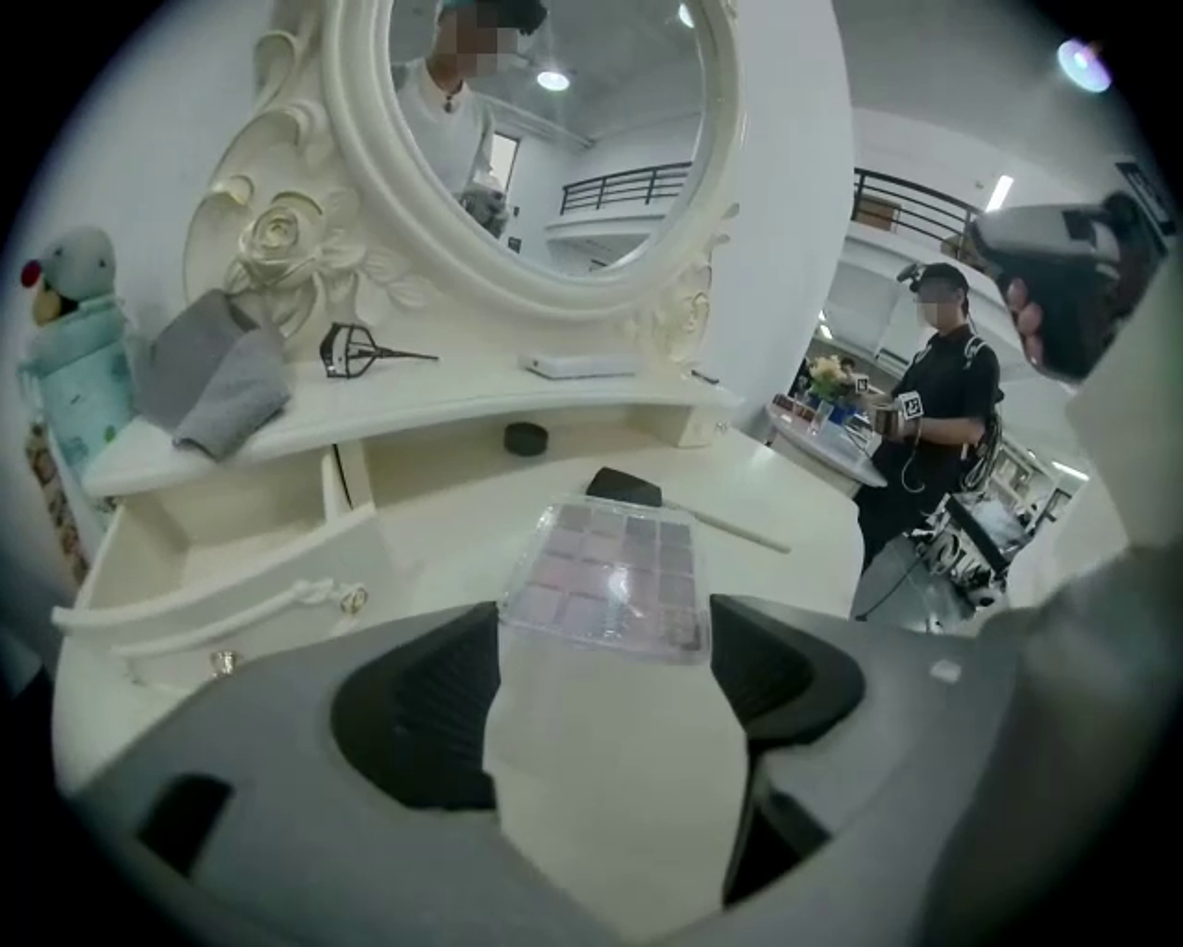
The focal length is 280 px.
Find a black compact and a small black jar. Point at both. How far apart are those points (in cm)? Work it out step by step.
Black compact: pixel (621, 485), depth ≈ 26.2 cm
Small black jar: pixel (525, 439), depth ≈ 29.5 cm
Gap in the image plane ≈ 11.1 cm
Depth gap = 29.5 - 26.2 = 3.3 cm
Total distance = sqrt(gap in the image plane^2 + depth gap^2) = sqrt(11.1^2 + 3.3^2) = 11.6 cm
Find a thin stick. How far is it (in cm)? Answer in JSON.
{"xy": [740, 531], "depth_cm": 27.6}
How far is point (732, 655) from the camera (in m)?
0.070
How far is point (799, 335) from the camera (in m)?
1.070
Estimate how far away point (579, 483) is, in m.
0.285
